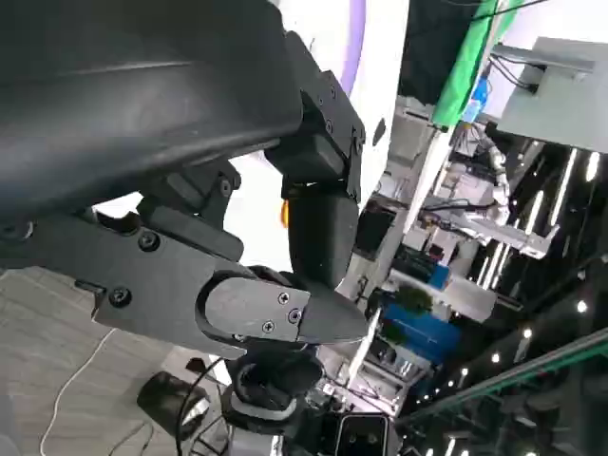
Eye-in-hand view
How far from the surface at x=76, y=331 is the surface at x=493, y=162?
Around 7.2ft.

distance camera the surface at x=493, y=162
7.1ft.

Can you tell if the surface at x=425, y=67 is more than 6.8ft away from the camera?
No.

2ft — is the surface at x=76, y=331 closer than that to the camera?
No.

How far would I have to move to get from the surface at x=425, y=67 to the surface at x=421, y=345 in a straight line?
I'd say 15.5ft.

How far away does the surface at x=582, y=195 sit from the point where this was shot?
13.2ft or so.

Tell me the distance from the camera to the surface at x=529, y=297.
It's roughly 15.1ft from the lens.

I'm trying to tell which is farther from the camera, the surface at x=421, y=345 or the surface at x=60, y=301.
Probably the surface at x=421, y=345.

